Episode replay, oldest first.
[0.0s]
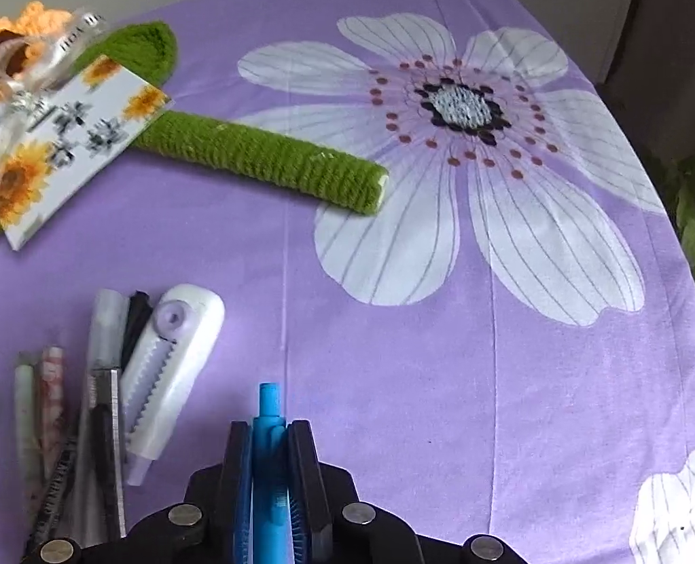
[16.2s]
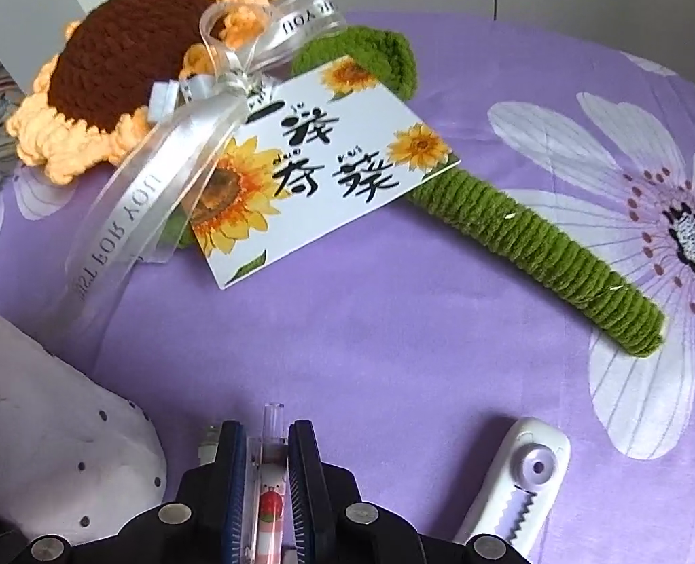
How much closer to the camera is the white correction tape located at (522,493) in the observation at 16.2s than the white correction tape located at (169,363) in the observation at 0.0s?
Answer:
2.1 centimeters
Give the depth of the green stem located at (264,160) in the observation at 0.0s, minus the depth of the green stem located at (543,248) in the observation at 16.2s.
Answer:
2.2 centimeters
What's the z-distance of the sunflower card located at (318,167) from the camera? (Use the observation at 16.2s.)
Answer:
16.7 centimeters
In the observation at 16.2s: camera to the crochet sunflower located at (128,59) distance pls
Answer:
18.8 centimeters
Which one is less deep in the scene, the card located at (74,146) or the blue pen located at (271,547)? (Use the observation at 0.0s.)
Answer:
the blue pen
